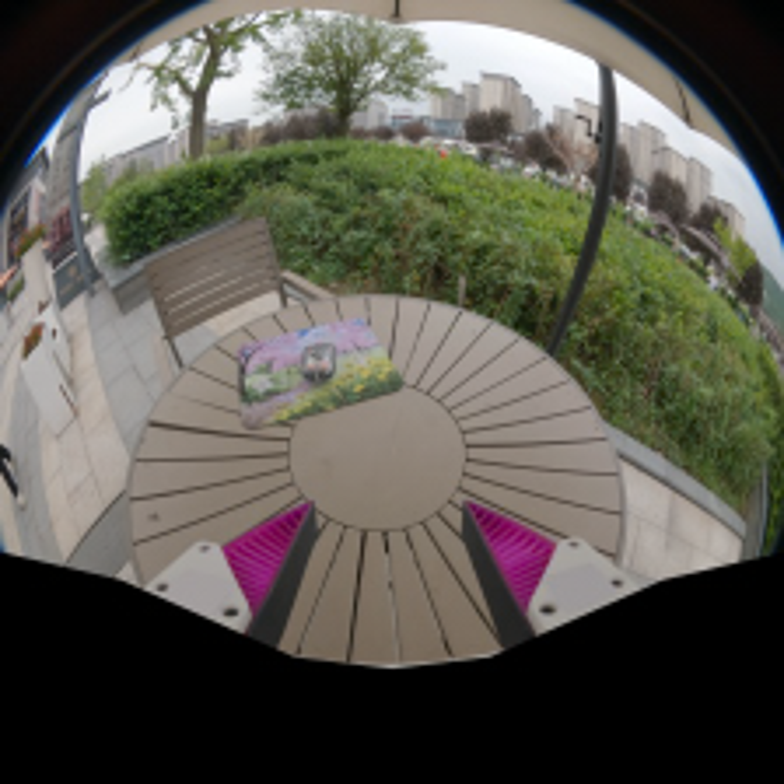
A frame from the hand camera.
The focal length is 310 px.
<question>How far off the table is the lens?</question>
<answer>Roughly 14.5 inches.</answer>
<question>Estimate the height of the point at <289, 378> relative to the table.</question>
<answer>Roughly 0.0 inches.</answer>
